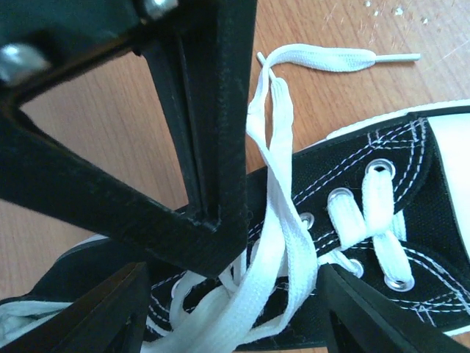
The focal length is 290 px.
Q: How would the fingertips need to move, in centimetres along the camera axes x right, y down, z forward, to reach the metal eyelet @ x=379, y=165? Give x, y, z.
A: (5.1, -3.9, 0.5)
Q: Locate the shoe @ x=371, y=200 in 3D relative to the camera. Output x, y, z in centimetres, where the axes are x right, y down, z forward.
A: (4.8, 0.8, 9.8)
